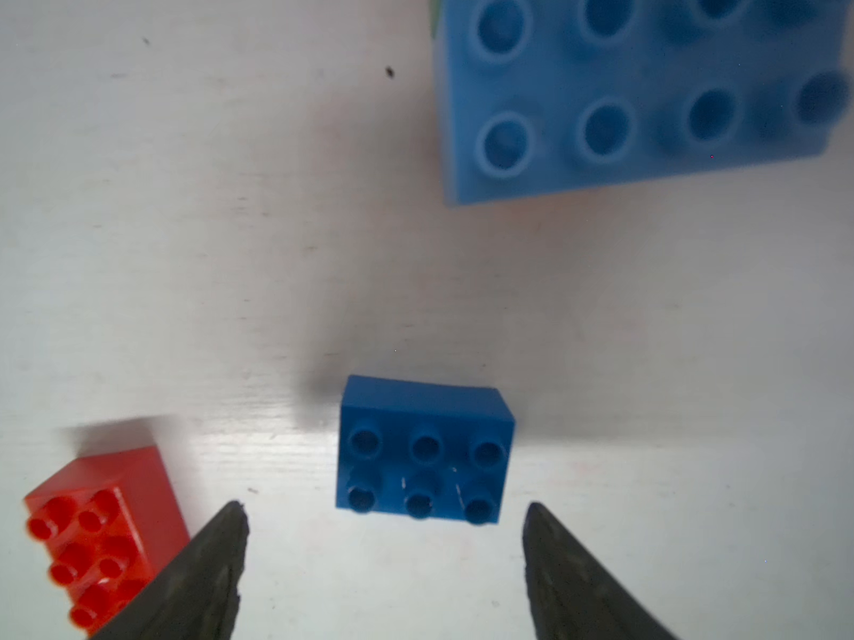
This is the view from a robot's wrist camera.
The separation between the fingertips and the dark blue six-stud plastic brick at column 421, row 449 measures 0.02 m.
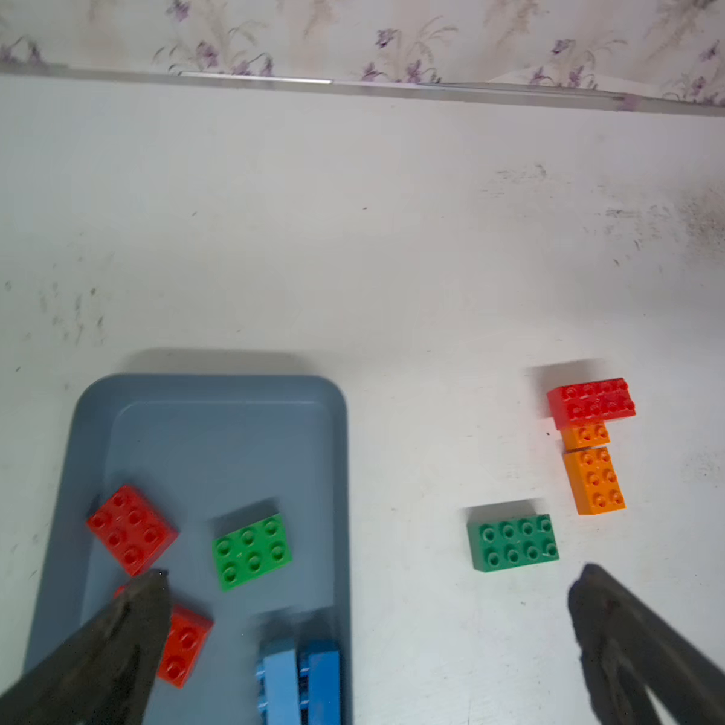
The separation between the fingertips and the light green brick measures 0.21 m.
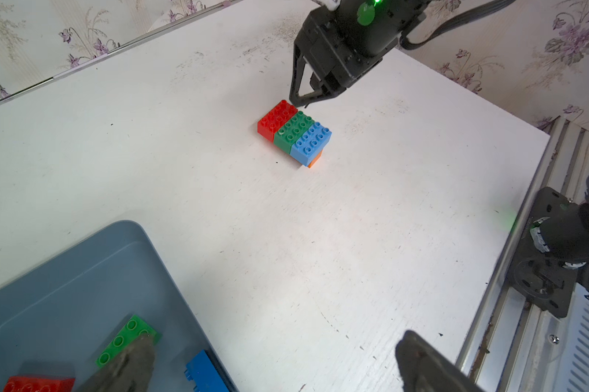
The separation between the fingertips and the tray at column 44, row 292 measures 0.32 m.
